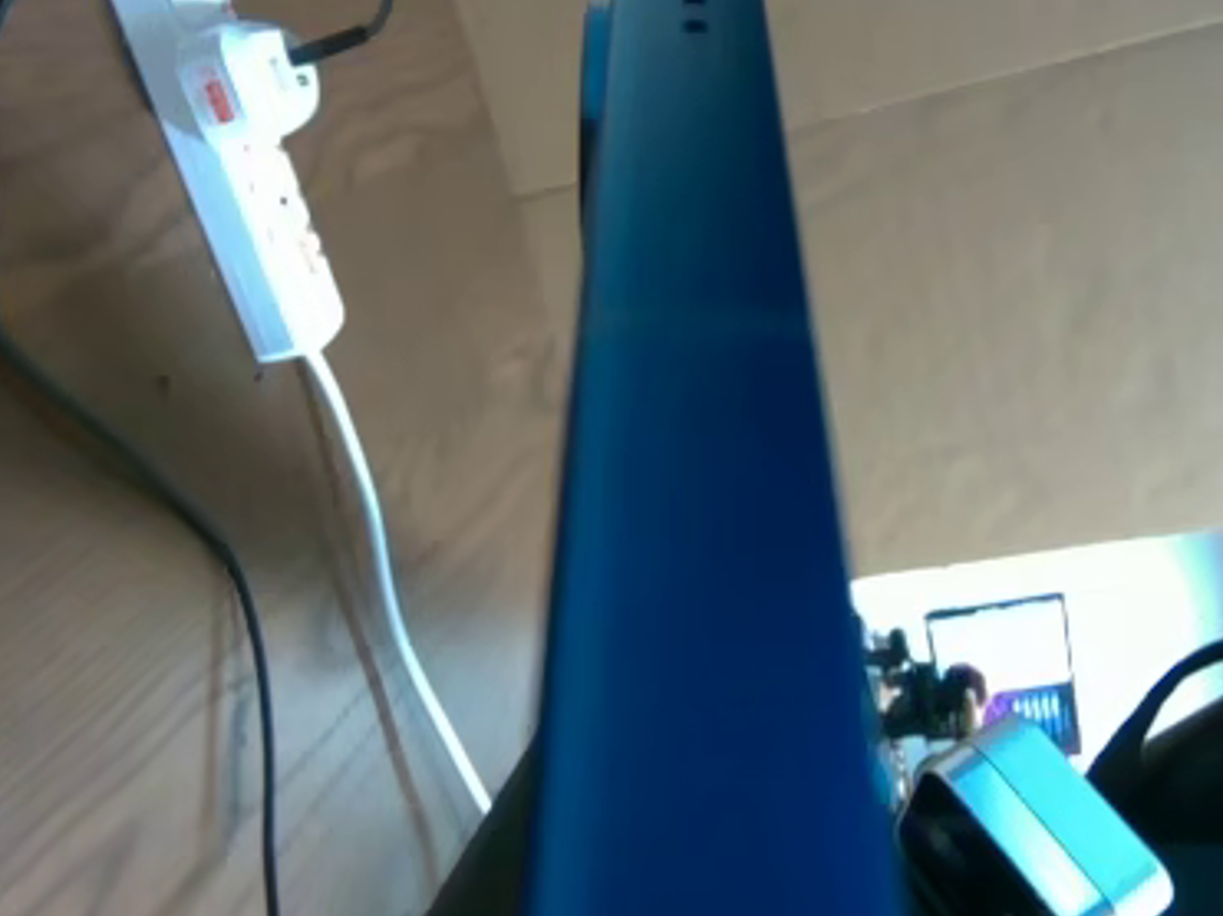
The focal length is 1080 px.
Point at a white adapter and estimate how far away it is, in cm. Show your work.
Pixel: (229, 87)
Endpoints: (176, 157), (316, 99)
Span in pixels = sqrt((316 - 176)^2 + (157 - 99)^2) = 152 px
Physical span: about 6.7 cm
Distance from the camera = focal length * physical span / span in pixels = 1080 * 6.7 / 152 = 47.6 cm
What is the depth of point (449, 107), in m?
0.81
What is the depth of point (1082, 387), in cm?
85.1
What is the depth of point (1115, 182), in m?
0.79
